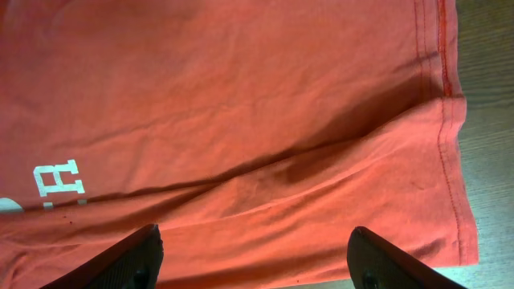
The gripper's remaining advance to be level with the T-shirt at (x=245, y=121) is 15.9 centimeters.
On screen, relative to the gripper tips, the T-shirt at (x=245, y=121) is higher.
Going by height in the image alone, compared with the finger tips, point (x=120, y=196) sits higher.
